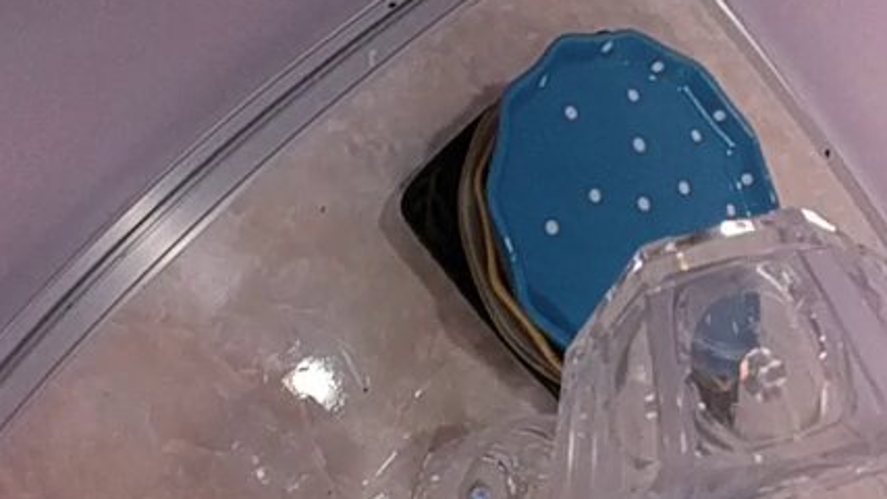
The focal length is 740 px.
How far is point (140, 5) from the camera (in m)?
0.205
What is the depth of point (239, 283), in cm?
34.3
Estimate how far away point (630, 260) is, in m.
0.379
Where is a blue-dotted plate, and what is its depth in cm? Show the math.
Position in the image: (626, 150)
Endpoints: (536, 63), (651, 239)
Span in the image = sqrt((651 - 536)**2 + (239 - 63)**2) = 210 px
Physical span ~ 11.0 cm
Depth = focal length * physical span / span in the image = 740 * 11.0 / 210 = 38.8 cm
